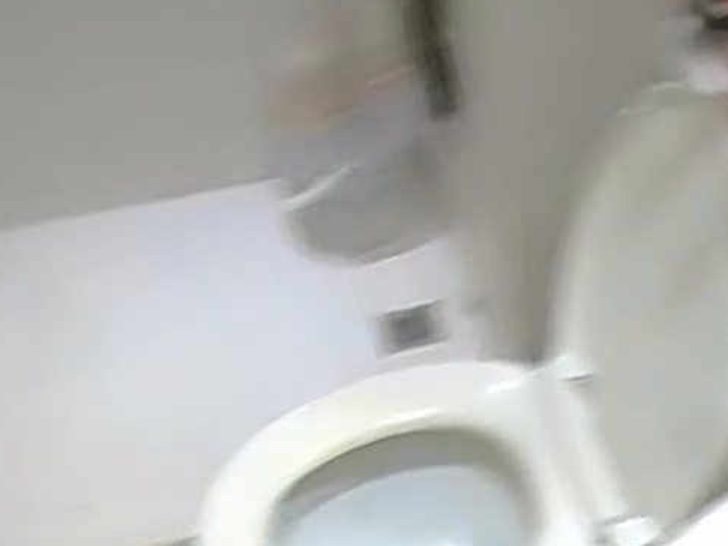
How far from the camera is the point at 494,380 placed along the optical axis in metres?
1.172

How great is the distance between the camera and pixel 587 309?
114.4 centimetres

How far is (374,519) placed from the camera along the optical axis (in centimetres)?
128.6

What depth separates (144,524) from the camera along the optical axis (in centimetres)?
158.1

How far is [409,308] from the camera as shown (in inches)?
78.43

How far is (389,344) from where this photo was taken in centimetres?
200.8

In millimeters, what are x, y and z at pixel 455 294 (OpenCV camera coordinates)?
(163, 39, 1955)

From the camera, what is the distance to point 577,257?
3.765ft

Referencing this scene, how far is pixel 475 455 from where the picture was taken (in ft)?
3.890

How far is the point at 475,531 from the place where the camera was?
126.2 centimetres
